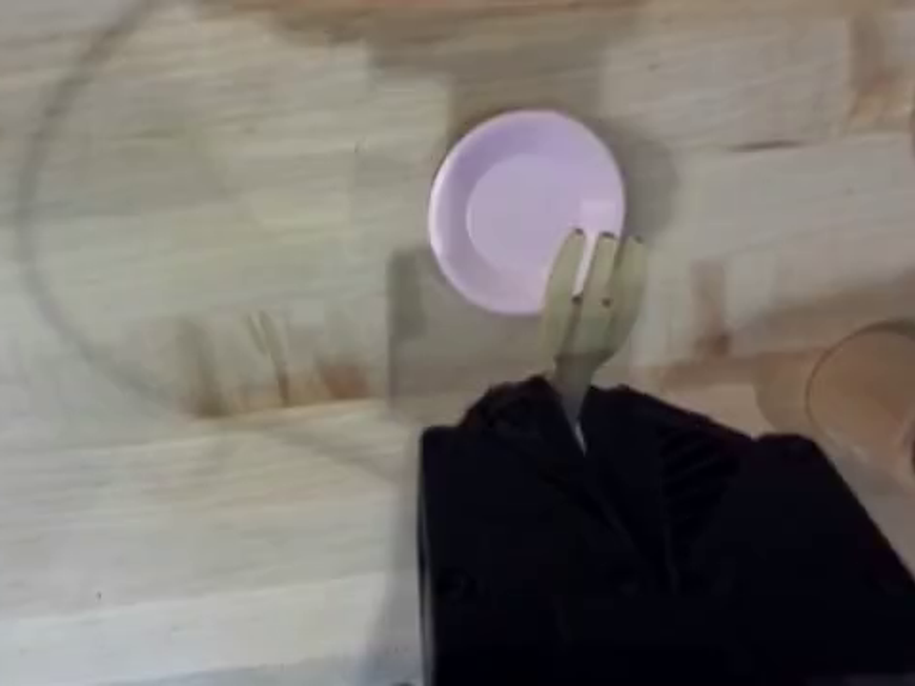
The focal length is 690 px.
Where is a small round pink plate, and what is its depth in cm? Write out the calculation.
Position in the image: (527, 183)
Endpoints: (446, 275), (594, 135)
Size in the image = √((594 - 446)² + (275 - 135)²) = 204 px
Actual size ≈ 7.9 cm
Depth = focal length · actual size / size in the image = 690 · 7.9 / 204 = 26.7 cm
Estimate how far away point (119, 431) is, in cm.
30.7
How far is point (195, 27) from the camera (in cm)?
25.8
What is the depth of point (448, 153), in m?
0.278
